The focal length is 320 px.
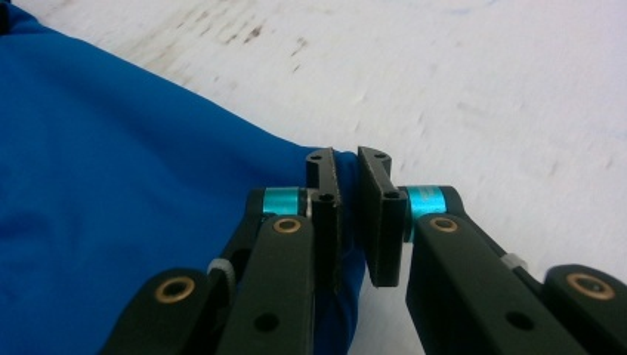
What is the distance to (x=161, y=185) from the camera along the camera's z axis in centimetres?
13.5

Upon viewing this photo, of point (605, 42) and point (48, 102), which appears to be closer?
point (605, 42)

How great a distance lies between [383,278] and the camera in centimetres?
8.7

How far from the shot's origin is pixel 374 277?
3.43 inches

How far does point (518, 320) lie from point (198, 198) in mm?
113

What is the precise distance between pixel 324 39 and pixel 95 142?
131 mm

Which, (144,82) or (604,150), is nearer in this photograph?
(604,150)

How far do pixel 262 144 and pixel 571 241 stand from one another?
0.117m

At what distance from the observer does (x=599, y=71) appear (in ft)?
0.477

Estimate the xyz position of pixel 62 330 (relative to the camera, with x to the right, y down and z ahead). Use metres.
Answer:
(-0.078, 0.048, 0.099)

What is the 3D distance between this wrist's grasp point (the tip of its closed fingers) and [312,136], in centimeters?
4.3

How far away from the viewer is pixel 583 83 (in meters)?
0.143

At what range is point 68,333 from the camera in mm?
99

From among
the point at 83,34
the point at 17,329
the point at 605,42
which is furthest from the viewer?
the point at 83,34

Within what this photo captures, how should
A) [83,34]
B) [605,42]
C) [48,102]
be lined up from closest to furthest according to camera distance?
[605,42]
[48,102]
[83,34]

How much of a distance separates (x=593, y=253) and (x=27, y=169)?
0.236 m

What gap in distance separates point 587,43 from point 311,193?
166 mm

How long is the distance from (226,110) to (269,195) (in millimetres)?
80

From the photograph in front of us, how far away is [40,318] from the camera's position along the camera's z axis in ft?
0.333

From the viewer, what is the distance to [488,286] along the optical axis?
0.176ft

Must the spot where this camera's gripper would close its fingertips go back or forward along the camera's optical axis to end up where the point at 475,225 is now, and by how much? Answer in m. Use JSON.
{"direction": "back", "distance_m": 0.035}

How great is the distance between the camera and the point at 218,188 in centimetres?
13.2

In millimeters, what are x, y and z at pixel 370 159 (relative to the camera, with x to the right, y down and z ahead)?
(18, -6, 100)

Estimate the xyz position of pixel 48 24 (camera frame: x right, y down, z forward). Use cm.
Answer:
(-19.1, -11.0, 23.1)

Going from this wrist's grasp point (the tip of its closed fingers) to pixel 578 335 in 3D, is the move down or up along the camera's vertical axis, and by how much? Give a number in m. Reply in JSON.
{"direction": "down", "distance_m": 0.019}

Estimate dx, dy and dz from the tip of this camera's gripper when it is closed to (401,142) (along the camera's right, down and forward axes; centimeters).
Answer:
(2.9, -2.1, 2.7)

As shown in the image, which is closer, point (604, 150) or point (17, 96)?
point (604, 150)
